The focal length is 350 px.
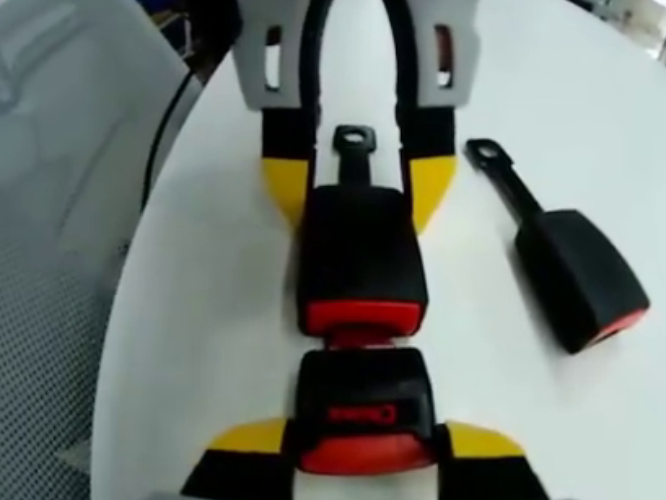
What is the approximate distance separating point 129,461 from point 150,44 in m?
0.316

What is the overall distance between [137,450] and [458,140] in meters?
0.269

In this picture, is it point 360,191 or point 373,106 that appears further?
point 373,106

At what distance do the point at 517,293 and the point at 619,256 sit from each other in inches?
2.48

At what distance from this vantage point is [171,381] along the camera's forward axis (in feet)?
0.447

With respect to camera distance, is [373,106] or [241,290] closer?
[241,290]

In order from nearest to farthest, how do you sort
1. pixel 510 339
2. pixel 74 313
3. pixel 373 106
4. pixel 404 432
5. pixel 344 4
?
pixel 404 432
pixel 510 339
pixel 74 313
pixel 373 106
pixel 344 4

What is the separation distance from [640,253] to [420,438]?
0.205 metres

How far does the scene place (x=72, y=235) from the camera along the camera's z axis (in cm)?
17.2

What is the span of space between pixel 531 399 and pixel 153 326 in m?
0.183

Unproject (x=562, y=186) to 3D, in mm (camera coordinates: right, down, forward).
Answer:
(161, -48, 202)

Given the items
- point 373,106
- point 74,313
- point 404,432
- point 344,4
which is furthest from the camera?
point 344,4

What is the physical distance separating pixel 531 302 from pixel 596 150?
195 mm

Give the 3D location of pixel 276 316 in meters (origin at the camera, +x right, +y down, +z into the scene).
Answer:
(-0.026, 0.030, 0.154)

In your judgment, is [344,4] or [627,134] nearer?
[627,134]

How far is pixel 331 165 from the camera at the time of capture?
0.213 metres

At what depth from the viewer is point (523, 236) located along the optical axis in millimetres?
160

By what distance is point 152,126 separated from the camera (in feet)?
0.819

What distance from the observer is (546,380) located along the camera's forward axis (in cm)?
12.8

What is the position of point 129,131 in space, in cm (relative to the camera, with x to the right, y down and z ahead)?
(-16.2, -9.6, 22.7)

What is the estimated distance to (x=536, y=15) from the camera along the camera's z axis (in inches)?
21.72

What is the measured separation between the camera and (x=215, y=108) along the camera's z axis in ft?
0.878

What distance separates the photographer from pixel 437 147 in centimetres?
13.8
